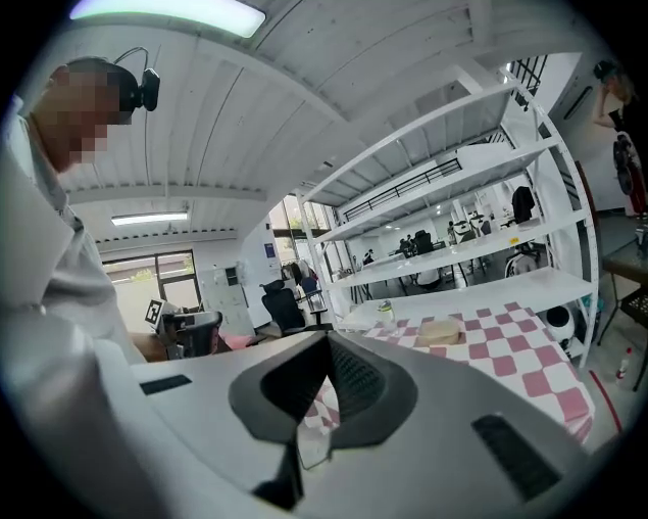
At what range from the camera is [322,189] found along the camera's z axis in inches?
51.60

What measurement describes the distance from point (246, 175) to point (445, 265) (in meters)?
2.699

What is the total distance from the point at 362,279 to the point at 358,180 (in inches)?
35.42

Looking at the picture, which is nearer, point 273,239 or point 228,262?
point 228,262

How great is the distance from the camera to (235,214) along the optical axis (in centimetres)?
313.1

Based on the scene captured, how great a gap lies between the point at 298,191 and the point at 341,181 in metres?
0.429

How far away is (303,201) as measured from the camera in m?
1.384

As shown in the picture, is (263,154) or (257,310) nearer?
(263,154)

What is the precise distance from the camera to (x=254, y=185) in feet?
7.965

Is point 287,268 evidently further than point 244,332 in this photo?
Yes

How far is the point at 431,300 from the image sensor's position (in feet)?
3.668

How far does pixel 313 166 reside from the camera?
200.3 centimetres

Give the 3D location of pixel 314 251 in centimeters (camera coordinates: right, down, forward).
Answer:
(-8.2, -6.8, 137.8)

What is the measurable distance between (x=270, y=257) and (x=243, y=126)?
3698 mm

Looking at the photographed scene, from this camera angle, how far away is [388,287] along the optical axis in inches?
144.07

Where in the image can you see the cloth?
(507, 350)

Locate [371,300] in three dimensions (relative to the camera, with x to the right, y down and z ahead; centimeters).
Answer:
(54.7, 47.4, 168.9)

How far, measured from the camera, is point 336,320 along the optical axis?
1345 millimetres
